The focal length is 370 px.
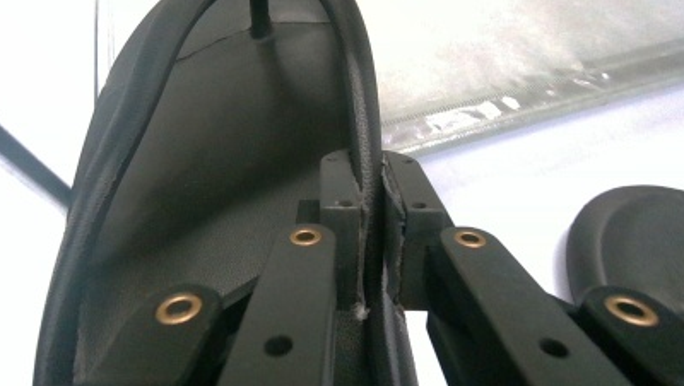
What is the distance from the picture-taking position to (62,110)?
0.206m

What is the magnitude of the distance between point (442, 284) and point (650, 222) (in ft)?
0.451

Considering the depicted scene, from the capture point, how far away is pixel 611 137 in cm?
20.5

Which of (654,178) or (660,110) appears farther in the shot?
(660,110)

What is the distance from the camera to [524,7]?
0.261 meters

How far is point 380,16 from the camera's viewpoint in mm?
253

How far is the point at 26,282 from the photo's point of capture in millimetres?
157

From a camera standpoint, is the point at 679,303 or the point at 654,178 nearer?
the point at 679,303

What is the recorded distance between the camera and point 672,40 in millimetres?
245

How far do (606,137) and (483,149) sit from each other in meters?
0.073

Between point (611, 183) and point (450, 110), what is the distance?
0.090 m

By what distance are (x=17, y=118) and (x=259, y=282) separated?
22.3 centimetres

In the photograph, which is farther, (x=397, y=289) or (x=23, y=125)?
(x=23, y=125)

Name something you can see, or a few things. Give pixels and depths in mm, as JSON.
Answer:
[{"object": "slipper", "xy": [647, 243], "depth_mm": 151}]

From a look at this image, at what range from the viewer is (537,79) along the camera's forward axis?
0.730ft

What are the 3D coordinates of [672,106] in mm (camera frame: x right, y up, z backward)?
(196, 51, -218)

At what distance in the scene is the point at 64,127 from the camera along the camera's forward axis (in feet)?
0.657

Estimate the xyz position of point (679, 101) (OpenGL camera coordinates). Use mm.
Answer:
(202, 55, -220)
